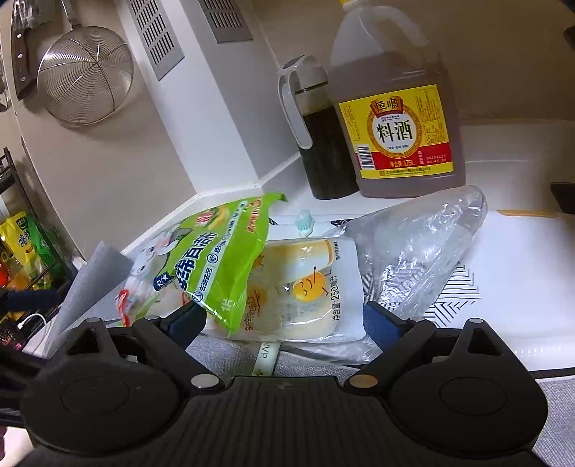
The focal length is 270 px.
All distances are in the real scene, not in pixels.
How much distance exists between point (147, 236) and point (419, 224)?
0.356m

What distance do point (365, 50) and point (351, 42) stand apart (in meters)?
0.020

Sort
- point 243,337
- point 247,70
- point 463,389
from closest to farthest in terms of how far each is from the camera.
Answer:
point 463,389 → point 243,337 → point 247,70

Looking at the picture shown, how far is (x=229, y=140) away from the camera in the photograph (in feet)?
1.113

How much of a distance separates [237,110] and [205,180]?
0.134 metres

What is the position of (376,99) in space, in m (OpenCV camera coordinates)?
(0.094, -0.143, 0.238)

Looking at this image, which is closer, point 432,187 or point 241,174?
point 432,187

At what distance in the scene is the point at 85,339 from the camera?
0.067 m

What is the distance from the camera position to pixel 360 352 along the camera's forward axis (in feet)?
0.460

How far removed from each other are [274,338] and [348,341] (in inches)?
1.86

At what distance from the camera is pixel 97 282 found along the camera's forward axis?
29.2 cm

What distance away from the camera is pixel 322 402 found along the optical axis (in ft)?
0.167

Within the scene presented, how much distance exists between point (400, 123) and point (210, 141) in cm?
25.3

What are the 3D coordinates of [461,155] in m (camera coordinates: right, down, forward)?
(0.190, -0.090, 0.235)

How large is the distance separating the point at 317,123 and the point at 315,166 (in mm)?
61

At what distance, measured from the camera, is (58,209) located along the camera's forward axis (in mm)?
264

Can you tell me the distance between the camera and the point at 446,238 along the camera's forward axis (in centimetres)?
14.5

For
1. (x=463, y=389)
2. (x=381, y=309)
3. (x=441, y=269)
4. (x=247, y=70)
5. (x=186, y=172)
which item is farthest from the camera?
(x=186, y=172)

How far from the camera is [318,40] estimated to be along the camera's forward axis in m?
0.316

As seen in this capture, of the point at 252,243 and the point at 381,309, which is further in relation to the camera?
the point at 252,243

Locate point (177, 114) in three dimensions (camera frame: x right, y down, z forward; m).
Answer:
(-0.163, -0.189, 0.355)

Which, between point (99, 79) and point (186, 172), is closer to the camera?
point (99, 79)

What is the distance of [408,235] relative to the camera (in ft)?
0.543
